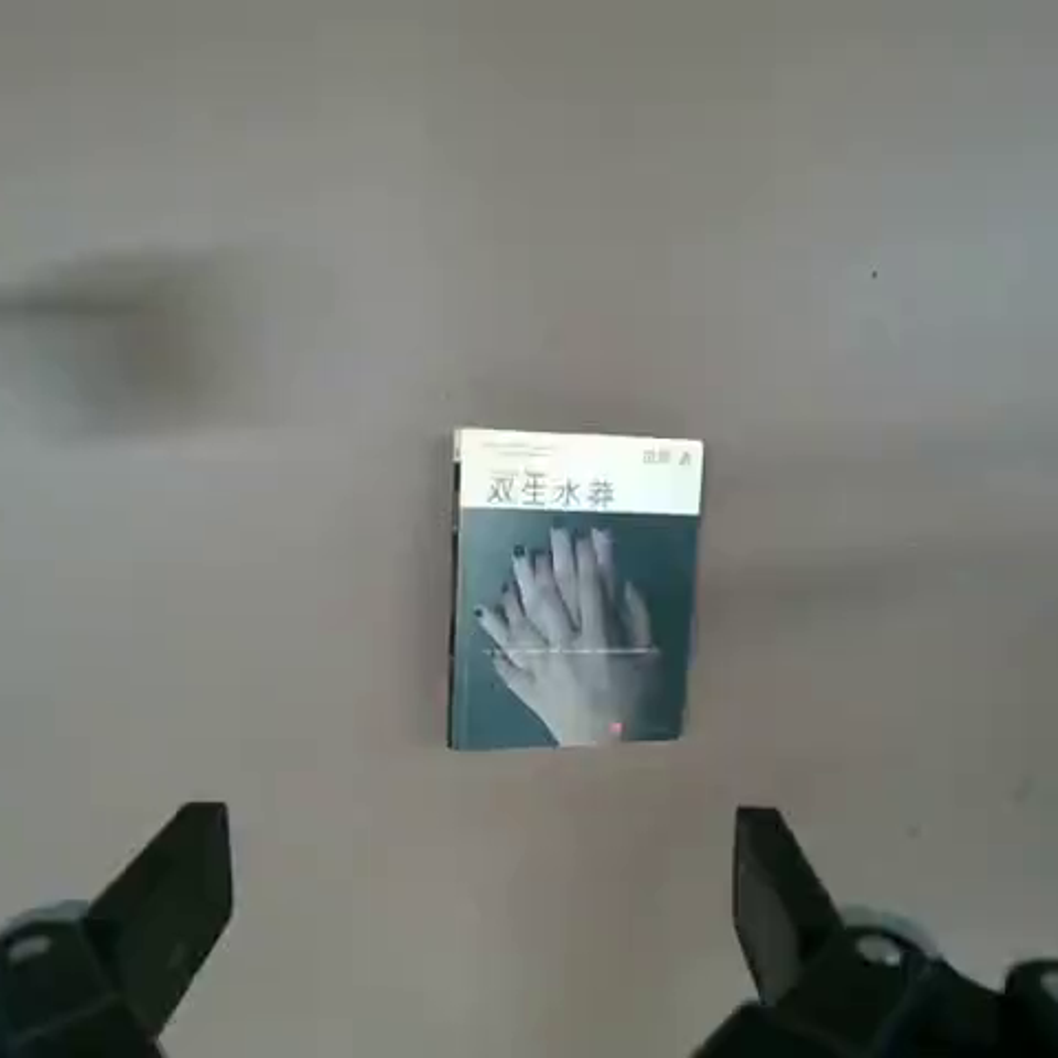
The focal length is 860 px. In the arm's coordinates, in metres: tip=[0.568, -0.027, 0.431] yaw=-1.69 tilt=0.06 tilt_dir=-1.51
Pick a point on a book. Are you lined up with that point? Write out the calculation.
Book: at (576, 534)
Spot straight below the gripper: (494, 547)
Error right in the picture ≈ 0.053 m
Error up in the picture ≈ 0.007 m
Picture right, in the arm's axes = (cos(yaw), sin(yaw)) = (cos(-1.69), sin(-1.69)) = (-0.119, -0.993)
Picture up, in the arm's axes = (-sin(yaw), cos(yaw)) = (0.993, -0.119)
Move = error right × picture right + error up × picture up = 0.053 × (-0.119, -0.993) + 0.007 × (0.993, -0.119) = (0.001, -0.053) m
Goal = tip + move = (0.568, -0.027) + (0.001, -0.053) = (0.569, -0.080) m
Distance to move = √(0.001² + (-0.053)²) = 0.053 m
Lined up (within 0.02 m)? 0.053 ≥ 0.02, so no
